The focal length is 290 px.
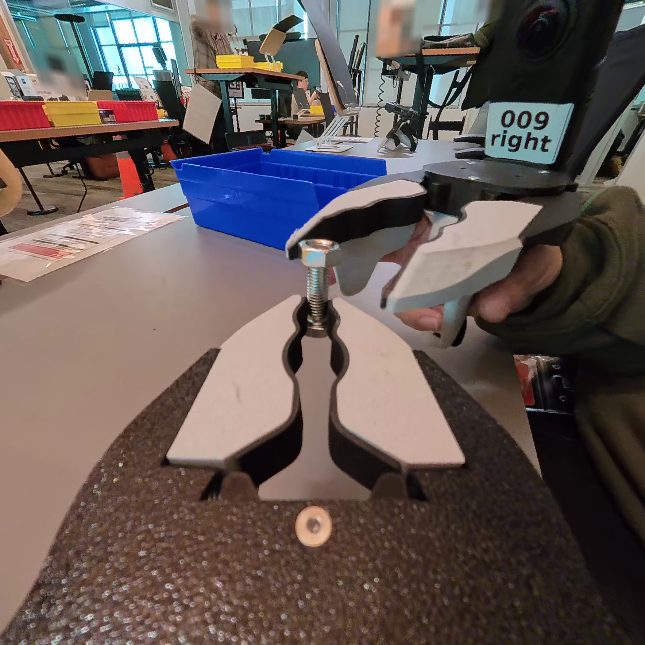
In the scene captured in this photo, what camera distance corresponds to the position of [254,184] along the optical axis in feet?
1.292

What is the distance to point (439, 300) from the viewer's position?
10.4 centimetres

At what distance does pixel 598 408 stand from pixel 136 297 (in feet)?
1.457

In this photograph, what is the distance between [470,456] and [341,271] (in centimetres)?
12.3

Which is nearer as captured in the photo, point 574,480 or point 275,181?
point 574,480

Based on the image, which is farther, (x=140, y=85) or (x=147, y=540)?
(x=140, y=85)

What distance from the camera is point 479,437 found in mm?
69

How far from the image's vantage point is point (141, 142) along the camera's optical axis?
1809 millimetres

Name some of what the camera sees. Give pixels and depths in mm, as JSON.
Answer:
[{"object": "grey table", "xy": [117, 315], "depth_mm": 304}, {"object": "blue bin", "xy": [269, 194], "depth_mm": 390}, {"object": "silver bolt", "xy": [317, 289], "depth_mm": 126}, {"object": "hex nut", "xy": [318, 253], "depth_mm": 117}, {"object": "laminated sheet", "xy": [72, 236], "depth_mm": 475}]

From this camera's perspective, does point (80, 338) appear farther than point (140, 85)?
No

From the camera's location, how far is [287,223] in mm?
401

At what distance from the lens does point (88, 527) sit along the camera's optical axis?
5.1 cm

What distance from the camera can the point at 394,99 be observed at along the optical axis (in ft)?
14.348

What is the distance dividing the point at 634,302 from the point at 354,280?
0.569 feet

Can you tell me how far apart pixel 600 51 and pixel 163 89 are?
4326 mm

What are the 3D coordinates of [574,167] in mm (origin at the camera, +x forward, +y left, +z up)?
(879, -733, 453)

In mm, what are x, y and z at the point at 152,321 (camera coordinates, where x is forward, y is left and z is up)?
(296, 174, 1)

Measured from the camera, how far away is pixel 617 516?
0.200 m
